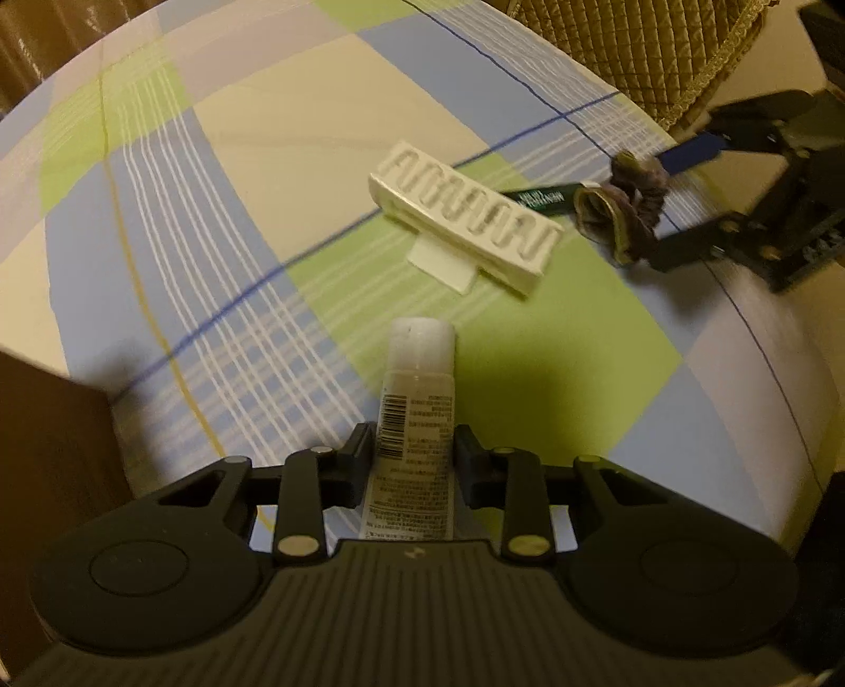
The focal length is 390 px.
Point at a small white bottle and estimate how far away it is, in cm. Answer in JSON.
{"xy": [409, 502], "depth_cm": 12.9}
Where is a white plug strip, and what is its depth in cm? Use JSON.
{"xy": [503, 237], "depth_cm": 15.0}
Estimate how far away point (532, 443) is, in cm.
17.0
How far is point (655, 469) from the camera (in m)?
0.169
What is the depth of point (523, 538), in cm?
6.2
